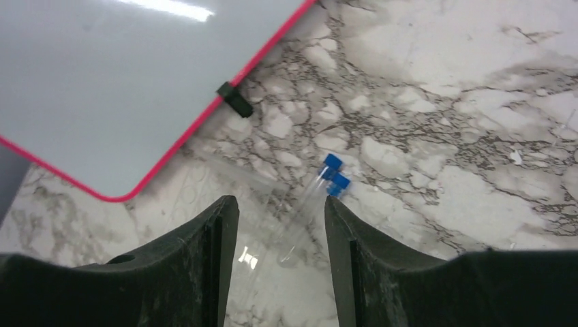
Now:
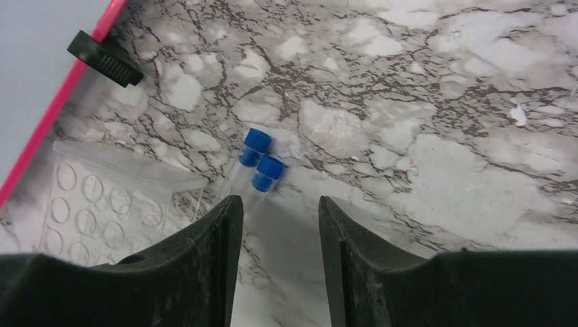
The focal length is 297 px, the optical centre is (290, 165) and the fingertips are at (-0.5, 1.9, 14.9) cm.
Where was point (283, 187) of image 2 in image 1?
[346, 196]
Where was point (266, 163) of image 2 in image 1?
[338, 178]
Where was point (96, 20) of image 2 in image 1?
[234, 75]
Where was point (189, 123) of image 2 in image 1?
[280, 146]
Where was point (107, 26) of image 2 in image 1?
[240, 78]
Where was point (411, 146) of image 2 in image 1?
[439, 173]
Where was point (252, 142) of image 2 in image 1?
[331, 163]
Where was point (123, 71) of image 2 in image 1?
[246, 107]
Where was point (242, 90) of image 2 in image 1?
[321, 127]
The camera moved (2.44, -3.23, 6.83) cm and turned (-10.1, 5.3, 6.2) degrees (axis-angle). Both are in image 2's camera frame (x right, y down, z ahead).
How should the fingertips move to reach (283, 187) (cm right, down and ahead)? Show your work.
Same point in image 1: (346, 196)
Lens distortion: small
With the camera's turn undone = (346, 196) rotated by (10.1, -5.3, -6.2) degrees = (318, 139)
Parallax in y = 139 − 187 = -48 px
Pixels from centre = 139 − 165 = -26 px
Depth = (focal length × move down − pixels from centre × move ahead) ÷ parallax = (297 × (-3.23) − (-26) × 6.83) ÷ (-48) = (-959.31 − (-177.58)) ÷ (-48) = -781.73 ÷ (-48) = 16.3 cm
Right of the camera = (x − centre x) × depth ÷ focal length = (283 − 290) × 16.3 ÷ 297 = -0.4 cm
Down from the camera = (y − centre y) × depth ÷ focal length = (187 − 165) × 16.3 ÷ 297 = 1.2 cm
Offset = (right, down, depth) − fingertips = (-0.4, 1.2, 16.3) − (-0.5, 1.9, 14.9) = (0.1, -0.7, 1.4) cm
Would the fingertips close on that exact spot? maybe
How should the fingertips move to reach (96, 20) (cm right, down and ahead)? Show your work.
Same point in image 1: (234, 75)
Lens distortion: small
With the camera's turn undone = (234, 75) rotated by (10.1, -5.3, -6.2) degrees = (186, 20)
Parallax in x = 186 − 96 = 90 px
Pixels from centre = 186 − 290 = -104 px
Depth = (focal length × move right − pixels from centre × move ahead) ÷ parallax = (297 × 2.44 − (-104) × 6.83) ÷ 90 = (724.68 − (-710.32)) ÷ 90 = 1435 ÷ 90 = 15.9 cm
Right of the camera ≈ -10.5 cm
Down from the camera ≈ -8.0 cm
Offset = (right, down, depth) − fingertips = (-10.5, -8.0, 15.9) − (-0.5, 1.9, 14.9) = (-10.0, -9.9, 1.0) cm
Would the fingertips close on that exact spot? no
